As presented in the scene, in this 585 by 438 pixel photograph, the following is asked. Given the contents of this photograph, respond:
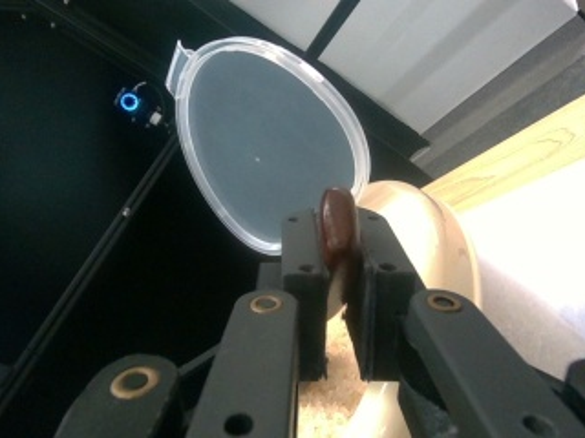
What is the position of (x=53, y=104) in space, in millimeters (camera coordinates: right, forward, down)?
(-770, 1279, -369)

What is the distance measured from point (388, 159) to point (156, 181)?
117.1cm

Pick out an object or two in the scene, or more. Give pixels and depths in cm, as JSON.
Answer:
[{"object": "brown spoon", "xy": [335, 221], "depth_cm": 9.1}]

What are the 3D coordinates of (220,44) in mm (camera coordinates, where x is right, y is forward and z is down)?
(-39, 213, -94)

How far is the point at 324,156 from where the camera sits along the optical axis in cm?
21.1

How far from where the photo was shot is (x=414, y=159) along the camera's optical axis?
2.191 metres

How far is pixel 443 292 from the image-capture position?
0.073 m

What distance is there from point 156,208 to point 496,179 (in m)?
1.130

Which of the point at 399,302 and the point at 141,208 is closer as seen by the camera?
the point at 399,302

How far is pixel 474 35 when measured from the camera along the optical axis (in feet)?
5.745

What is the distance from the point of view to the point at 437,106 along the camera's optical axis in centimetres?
206.1

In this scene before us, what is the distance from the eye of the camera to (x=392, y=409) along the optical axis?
0.112 metres

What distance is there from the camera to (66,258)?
1.141 metres

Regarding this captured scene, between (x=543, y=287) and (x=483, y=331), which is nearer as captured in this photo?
(x=483, y=331)

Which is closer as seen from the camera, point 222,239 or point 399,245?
point 399,245

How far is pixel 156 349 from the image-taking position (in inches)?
46.46

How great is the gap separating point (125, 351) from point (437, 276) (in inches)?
46.41

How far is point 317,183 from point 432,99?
6.653 feet
